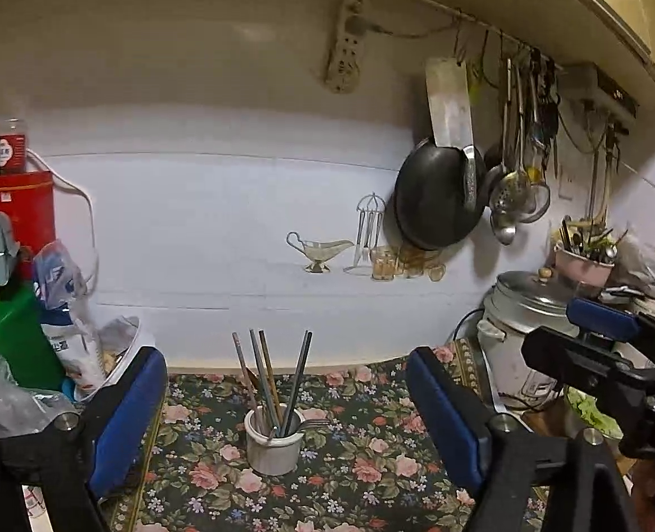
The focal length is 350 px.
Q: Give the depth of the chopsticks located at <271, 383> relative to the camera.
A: The depth is 520mm.
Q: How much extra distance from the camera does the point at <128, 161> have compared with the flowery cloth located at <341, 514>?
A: 100mm behind.
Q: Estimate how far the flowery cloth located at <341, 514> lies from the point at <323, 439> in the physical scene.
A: About 170mm apart.
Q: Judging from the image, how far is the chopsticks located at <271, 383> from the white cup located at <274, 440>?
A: I get 101mm.
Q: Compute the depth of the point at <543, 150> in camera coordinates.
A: It's 639mm away.
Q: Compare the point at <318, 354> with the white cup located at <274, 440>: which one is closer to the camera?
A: The white cup located at <274, 440>, by the look of it.
